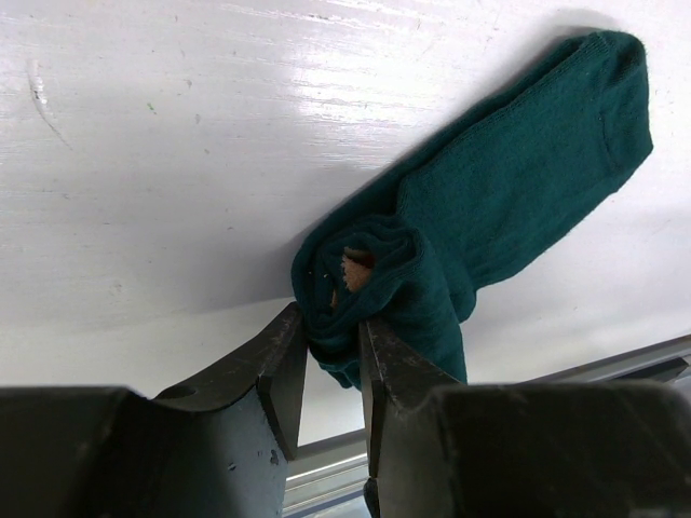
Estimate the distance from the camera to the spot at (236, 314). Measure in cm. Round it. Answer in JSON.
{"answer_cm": 15}
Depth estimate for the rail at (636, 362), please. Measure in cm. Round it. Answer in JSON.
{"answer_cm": 37}
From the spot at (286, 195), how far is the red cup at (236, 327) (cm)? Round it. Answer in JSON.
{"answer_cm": null}
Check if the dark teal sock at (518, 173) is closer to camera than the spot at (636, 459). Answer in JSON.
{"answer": false}
